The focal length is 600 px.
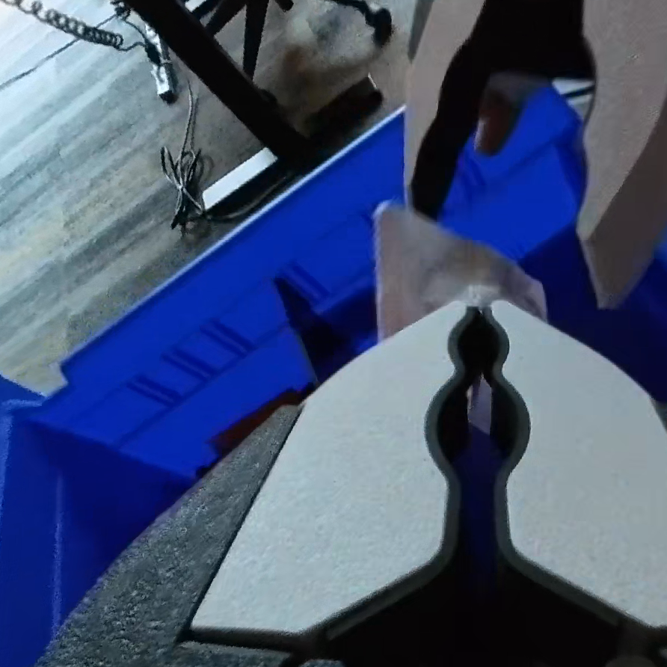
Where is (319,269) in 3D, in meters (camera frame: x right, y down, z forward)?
(-0.002, -0.030, 0.298)

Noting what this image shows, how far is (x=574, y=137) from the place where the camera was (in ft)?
0.841

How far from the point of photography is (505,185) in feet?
0.903

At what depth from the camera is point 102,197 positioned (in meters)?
2.165

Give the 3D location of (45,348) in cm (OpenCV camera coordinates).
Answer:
(-76.4, 4.3, 194.1)

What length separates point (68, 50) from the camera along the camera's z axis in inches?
114.02

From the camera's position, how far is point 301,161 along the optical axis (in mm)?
1667

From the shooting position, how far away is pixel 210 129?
199.7cm

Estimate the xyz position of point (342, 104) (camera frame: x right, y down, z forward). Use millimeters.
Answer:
(45, -594, 1615)

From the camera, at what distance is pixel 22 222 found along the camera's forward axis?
239.3 centimetres

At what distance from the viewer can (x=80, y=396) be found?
0.326 metres

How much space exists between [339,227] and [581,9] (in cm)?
13.8

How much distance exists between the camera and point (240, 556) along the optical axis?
7.6 cm
